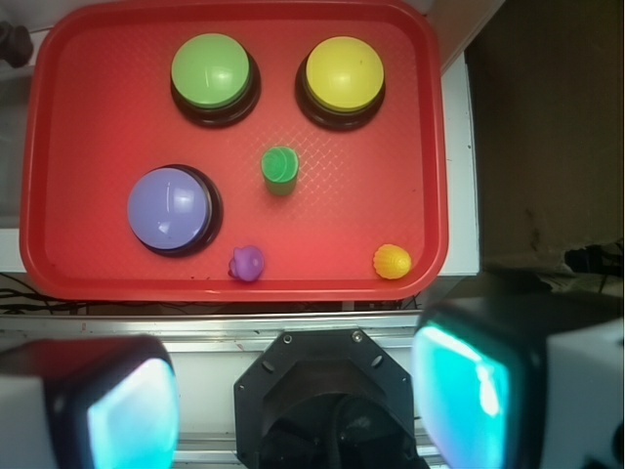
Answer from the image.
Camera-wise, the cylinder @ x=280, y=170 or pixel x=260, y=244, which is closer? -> cylinder @ x=280, y=170
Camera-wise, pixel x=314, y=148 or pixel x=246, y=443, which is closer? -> pixel x=246, y=443
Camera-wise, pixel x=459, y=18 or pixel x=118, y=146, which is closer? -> pixel x=459, y=18
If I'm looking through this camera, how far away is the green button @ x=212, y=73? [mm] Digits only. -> 279
